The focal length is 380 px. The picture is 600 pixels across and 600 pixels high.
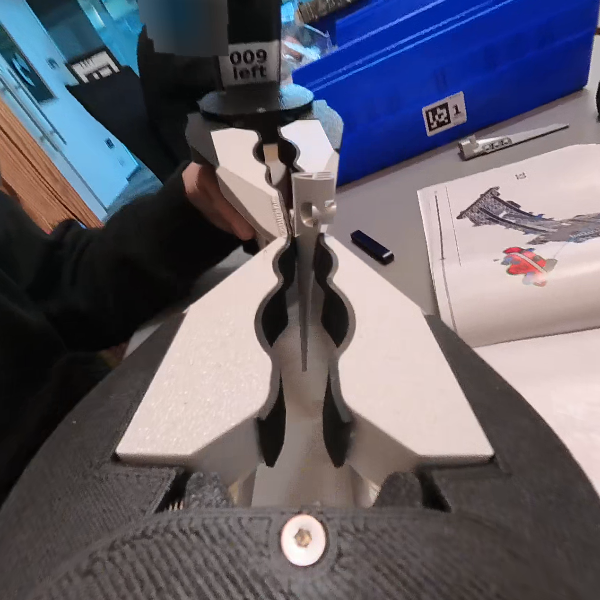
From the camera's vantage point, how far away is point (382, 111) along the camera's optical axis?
35.5 centimetres

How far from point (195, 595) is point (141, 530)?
0.011 metres

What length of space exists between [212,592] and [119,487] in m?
0.023

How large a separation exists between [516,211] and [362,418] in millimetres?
249

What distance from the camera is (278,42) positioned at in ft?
0.754

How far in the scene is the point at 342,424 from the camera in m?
0.072

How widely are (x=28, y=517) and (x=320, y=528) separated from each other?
4.3 centimetres

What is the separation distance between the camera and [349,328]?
0.091 meters

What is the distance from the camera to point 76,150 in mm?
3982

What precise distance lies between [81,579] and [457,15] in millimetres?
629

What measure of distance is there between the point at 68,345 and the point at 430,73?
0.428 meters

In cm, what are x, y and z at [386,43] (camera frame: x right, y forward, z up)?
(11.8, 48.9, 34.9)

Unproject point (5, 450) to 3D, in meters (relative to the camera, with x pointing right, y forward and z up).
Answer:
(-0.189, 0.255, -0.095)

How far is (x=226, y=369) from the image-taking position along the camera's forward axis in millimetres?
81

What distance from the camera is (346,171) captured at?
397mm

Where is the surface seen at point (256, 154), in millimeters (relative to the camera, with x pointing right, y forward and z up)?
(-22, 194, 77)

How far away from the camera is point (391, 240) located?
29.5 cm

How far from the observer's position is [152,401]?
7.4 centimetres
